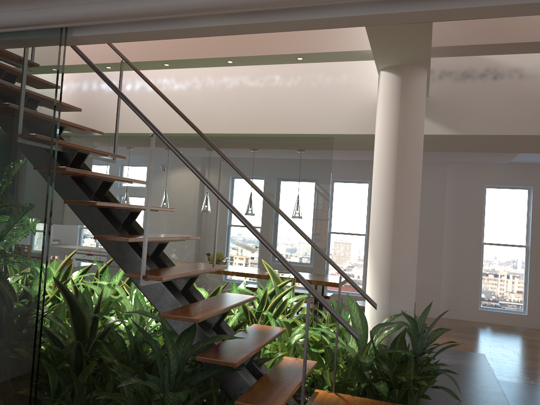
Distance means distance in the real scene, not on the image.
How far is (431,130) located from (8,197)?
3075 mm

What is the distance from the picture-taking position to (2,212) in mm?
2159

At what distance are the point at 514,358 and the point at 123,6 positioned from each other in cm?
589

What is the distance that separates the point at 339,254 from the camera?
8811 millimetres

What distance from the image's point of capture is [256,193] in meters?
4.41

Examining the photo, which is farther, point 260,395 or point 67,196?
point 67,196

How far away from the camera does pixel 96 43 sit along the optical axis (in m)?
2.24

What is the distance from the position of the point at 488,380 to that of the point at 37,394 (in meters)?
3.11

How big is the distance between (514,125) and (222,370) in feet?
9.53

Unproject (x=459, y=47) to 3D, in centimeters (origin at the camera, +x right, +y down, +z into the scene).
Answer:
(125, -103, 309)

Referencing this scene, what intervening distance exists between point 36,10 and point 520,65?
3383 mm

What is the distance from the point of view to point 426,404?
3002 millimetres

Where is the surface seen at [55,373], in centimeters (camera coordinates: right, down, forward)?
(-109, 87, 237)

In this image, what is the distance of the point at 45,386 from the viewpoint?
8.29ft

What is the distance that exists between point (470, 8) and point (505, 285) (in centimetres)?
737

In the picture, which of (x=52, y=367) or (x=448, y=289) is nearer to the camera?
(x=52, y=367)

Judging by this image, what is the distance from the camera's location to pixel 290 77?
13.8ft

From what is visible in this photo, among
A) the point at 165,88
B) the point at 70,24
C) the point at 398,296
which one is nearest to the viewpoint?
the point at 70,24

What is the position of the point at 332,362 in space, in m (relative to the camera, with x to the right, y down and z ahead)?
(0.39, 1.00, 2.92)

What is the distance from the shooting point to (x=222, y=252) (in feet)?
14.7

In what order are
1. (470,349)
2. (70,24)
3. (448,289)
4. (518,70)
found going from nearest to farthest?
(70,24), (518,70), (470,349), (448,289)

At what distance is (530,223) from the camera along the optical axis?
7.81 meters
